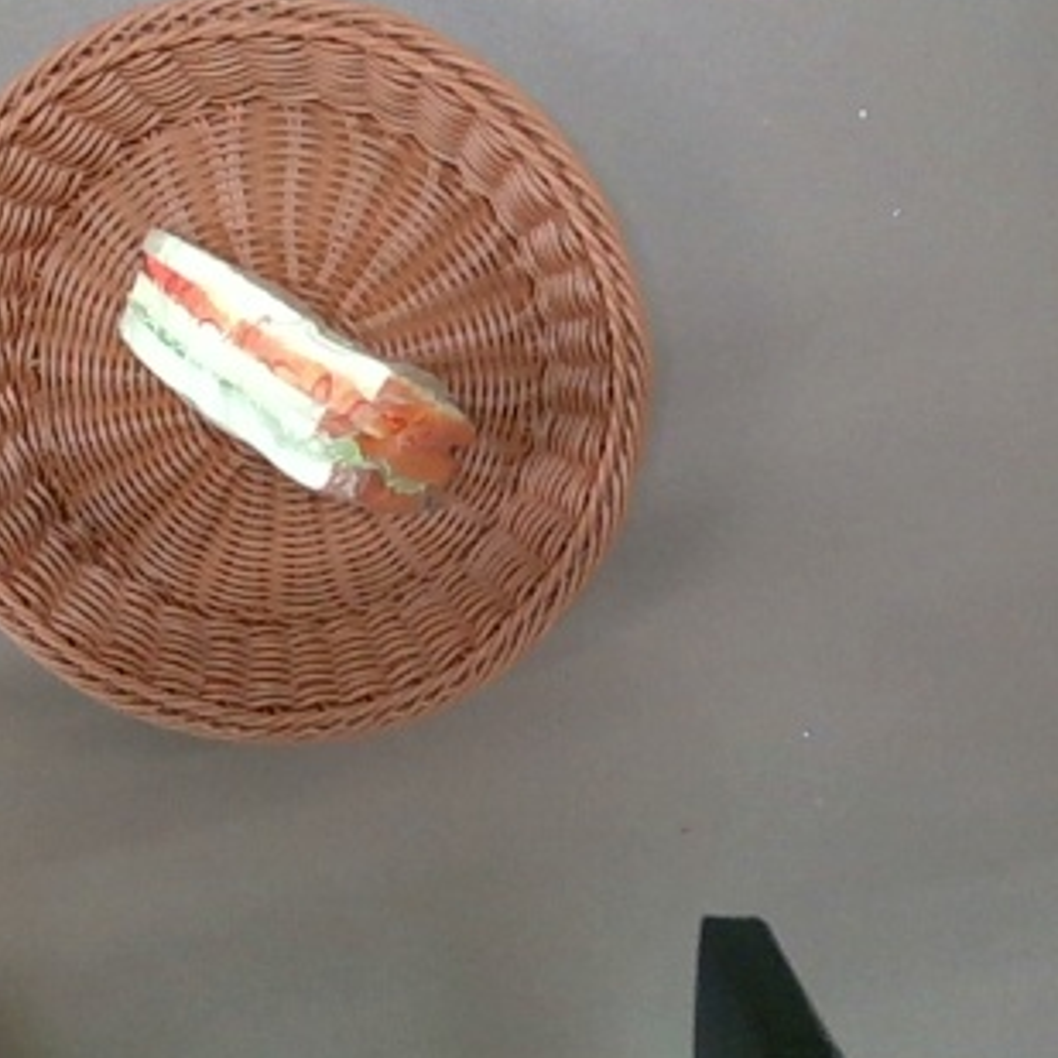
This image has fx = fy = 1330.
1. gripper aperture needed for the sandwich?
A. 7.4 centimetres B. 5.0 centimetres C. 11.0 centimetres
B
2. Distance from camera: which is greater, the basket or the sandwich?
A. the basket B. the sandwich
A
3. I want to know how far the sandwich seen at (296, 371) is from the basket seen at (15, 535).
A. 10.1 centimetres B. 6.2 centimetres C. 16.6 centimetres
C
